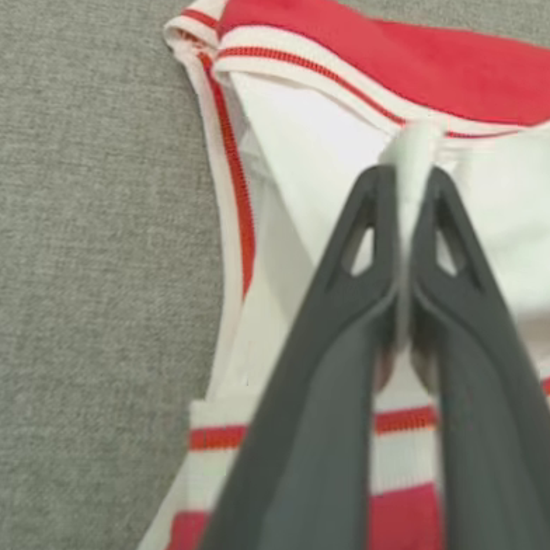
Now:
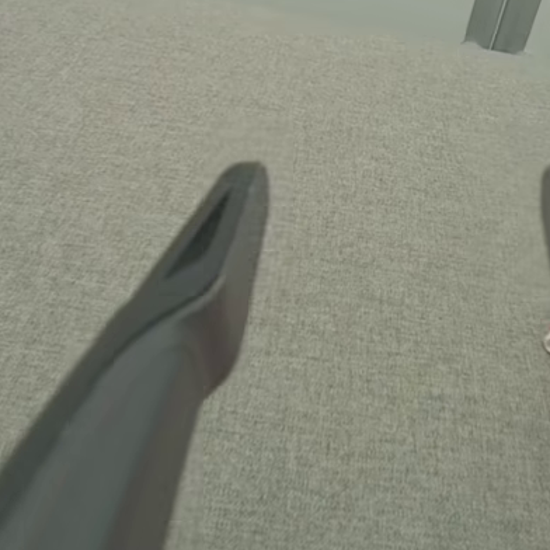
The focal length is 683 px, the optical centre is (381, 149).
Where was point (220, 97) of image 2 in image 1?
out of view
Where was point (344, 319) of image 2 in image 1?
hidden
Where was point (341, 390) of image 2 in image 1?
[216, 121]
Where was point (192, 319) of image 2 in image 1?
on the gripper
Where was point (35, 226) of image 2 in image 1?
out of view
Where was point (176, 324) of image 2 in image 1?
on the gripper
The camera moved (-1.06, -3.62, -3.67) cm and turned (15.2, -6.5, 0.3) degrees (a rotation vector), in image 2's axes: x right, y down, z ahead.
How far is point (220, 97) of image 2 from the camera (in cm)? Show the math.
Match in image 1: out of view, so can't triangulate
Depth ≈ 34.4 cm
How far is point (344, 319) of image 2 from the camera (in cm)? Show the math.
Match in image 1: hidden, so can't triangulate
Depth ≈ 24.3 cm
